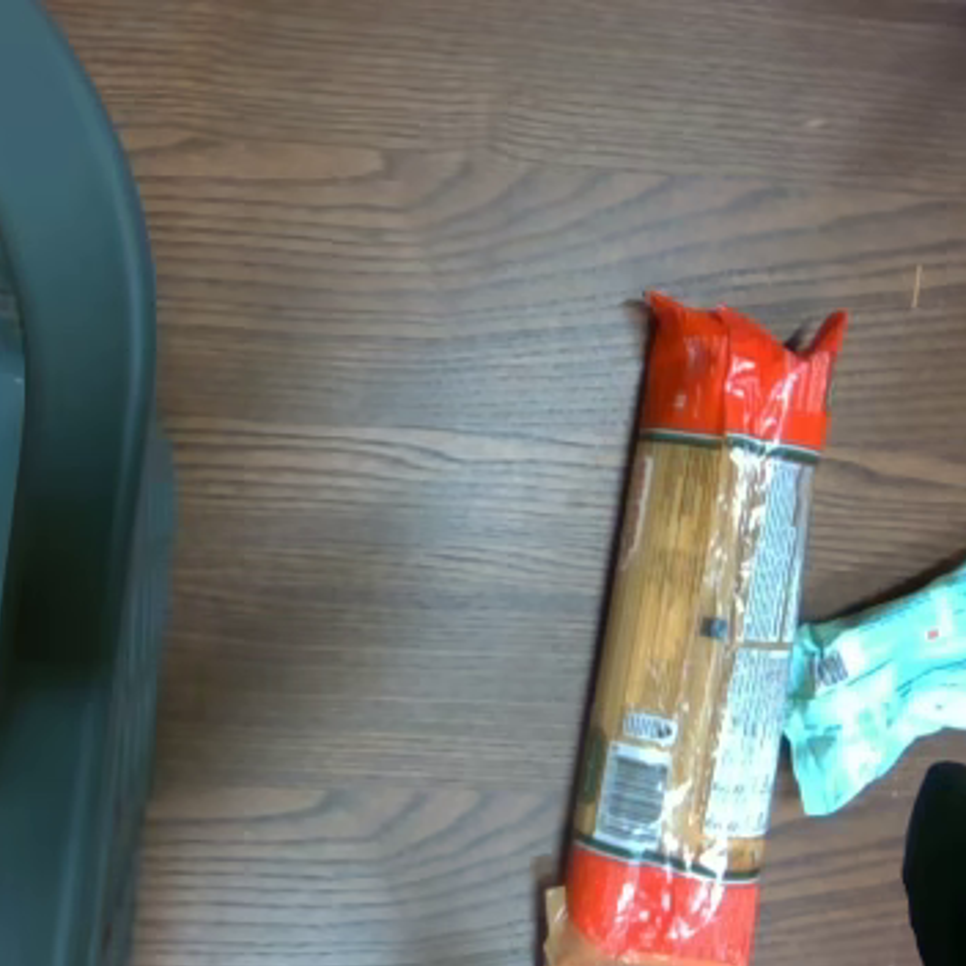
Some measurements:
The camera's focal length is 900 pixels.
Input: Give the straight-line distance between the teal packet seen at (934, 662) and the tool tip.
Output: Around 37.1 centimeters
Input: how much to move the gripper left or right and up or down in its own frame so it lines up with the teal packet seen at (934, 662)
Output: Right 22.4 centimeters, then down 16.4 centimeters
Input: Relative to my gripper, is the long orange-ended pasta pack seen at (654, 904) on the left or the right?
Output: Right
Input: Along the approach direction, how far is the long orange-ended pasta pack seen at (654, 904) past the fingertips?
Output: Around 19.2 centimeters
